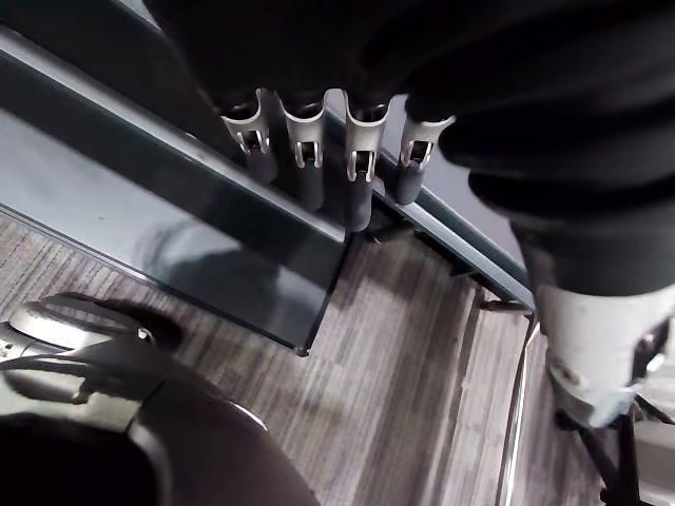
- depth to the spot at pixel column 557, row 350: 10.2 cm
- camera-to-spot at pixel column 469, row 300 distance: 90.5 cm
- range to the spot at pixel column 123, row 221: 41.1 cm
- the spot at pixel column 545, row 329 depth value: 10.0 cm
- the spot at pixel column 340, row 300 depth (from camera): 71.2 cm
